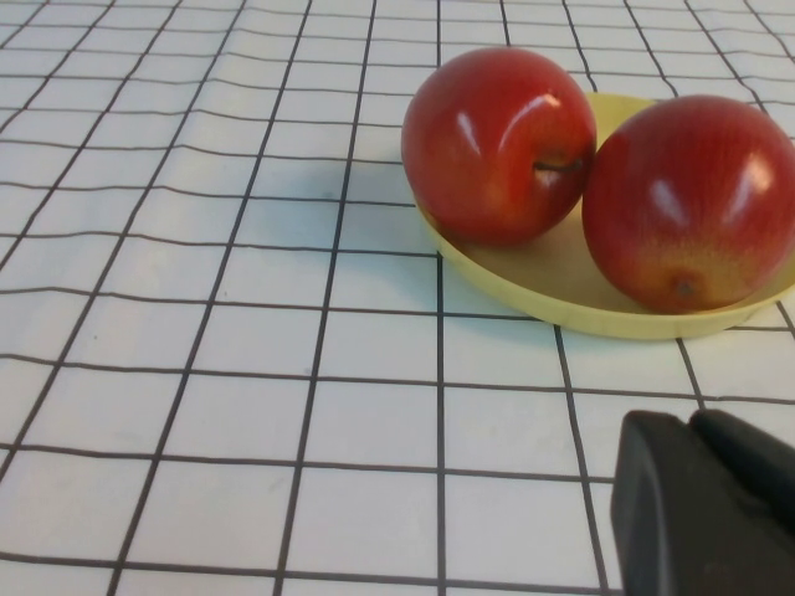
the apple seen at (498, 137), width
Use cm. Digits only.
8.1
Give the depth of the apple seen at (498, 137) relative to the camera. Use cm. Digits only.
29.3
